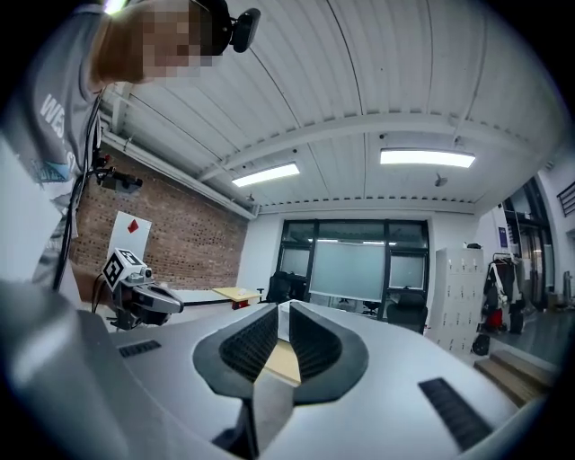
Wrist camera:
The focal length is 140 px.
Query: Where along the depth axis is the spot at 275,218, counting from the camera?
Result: Depth: 3.93m.
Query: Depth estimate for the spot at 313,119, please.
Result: Its depth is about 1.31m.
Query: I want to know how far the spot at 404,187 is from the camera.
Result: Looks like 2.01m.
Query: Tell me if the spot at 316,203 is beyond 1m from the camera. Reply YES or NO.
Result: YES
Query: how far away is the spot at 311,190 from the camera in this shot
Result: Close to 2.89m.
